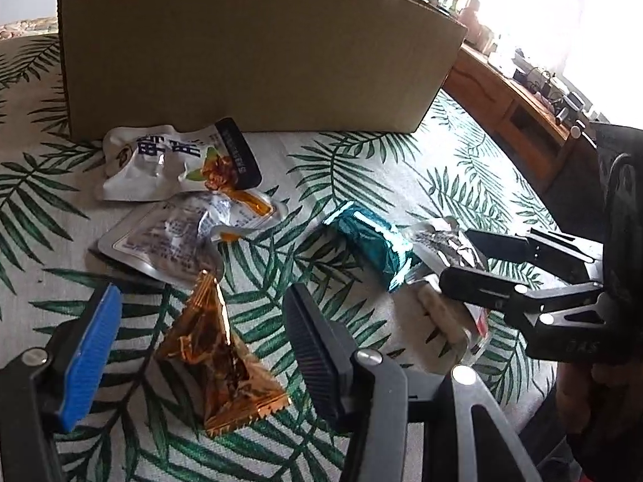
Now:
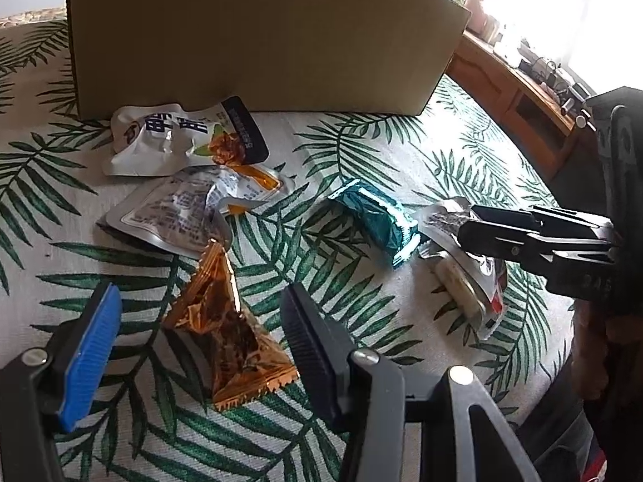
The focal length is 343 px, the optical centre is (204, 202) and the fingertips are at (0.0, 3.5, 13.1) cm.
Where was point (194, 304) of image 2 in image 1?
[186, 335]
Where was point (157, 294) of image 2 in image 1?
[149, 322]
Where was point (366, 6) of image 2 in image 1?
[362, 25]
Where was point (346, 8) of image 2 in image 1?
[340, 28]
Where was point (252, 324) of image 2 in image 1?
[243, 354]
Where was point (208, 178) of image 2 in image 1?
[200, 204]
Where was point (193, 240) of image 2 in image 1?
[185, 269]
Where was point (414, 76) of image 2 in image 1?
[410, 94]
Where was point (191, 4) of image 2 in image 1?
[184, 25]
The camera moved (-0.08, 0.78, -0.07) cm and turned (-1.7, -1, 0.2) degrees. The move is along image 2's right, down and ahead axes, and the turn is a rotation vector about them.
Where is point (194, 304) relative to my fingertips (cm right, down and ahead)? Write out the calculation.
Same point in image 1: (186, 335)
Lens distortion: too large to triangulate
Depth by eye ≈ 11.7 cm
Right of the camera = (x − centre x) × depth ÷ focal length = (194 − 204) × 11.7 ÷ 343 = -0.3 cm
Down from the camera = (y − centre y) × depth ÷ focal length = (304 − 202) × 11.7 ÷ 343 = 3.5 cm
Offset = (right, down, depth) − fingertips = (-0.3, 3.5, 11.7) − (0.0, 3.5, 13.1) = (-0.3, 0.0, -1.4) cm
Is that point where the fingertips would close? yes
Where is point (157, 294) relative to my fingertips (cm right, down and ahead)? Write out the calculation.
Same point in image 1: (149, 322)
Lens distortion: too large to triangulate
Depth by eye ≈ 13.8 cm
Right of the camera ≈ -1.9 cm
Down from the camera ≈ 3.9 cm
Offset = (right, down, depth) − fingertips = (-1.9, 3.9, 13.8) − (0.0, 3.5, 13.1) = (-1.9, 0.4, 0.7) cm
Is that point where the fingertips would close? maybe
